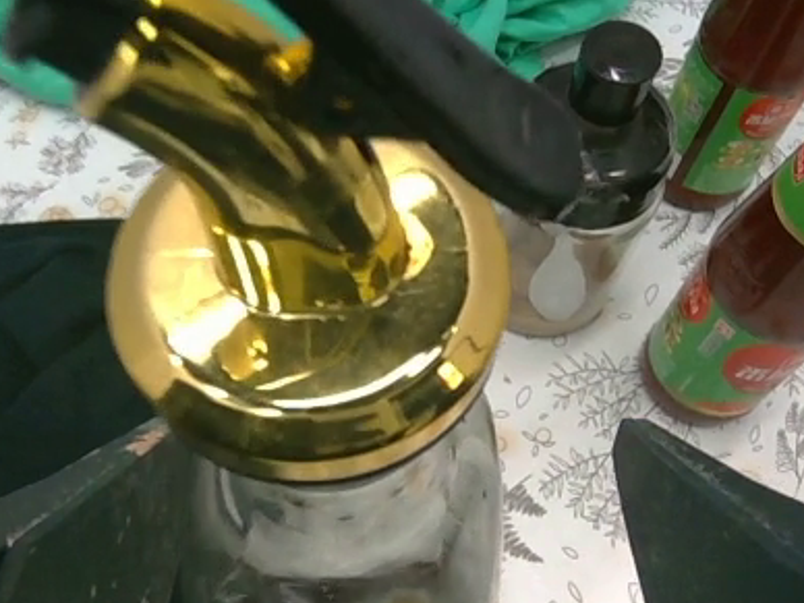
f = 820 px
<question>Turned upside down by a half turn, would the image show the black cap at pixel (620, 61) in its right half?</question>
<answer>No.</answer>
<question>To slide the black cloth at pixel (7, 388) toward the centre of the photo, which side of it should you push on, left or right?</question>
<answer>Left.</answer>
